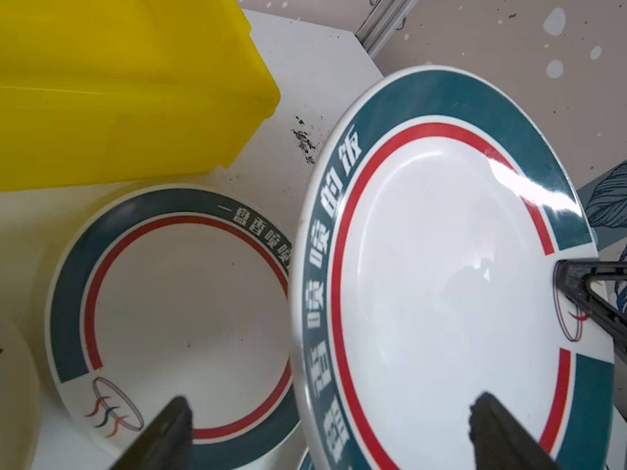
Shift the hand to face the yellow plastic bin at (13, 31): how much over and up or down (centimeters)? Return JSON. Positive means right and down.
Answer: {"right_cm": -24.0, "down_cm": -5.4}
the HAO SHI HAO WEI plate at (431, 314) less than 4.3 cm from the end effector fingertips
Return JSON.
Answer: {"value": false}
How far does the hand have to reach forward to get level with the yellow plastic bin at (13, 31) (centimeters)? Return JSON.
Answer: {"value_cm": 26.2}
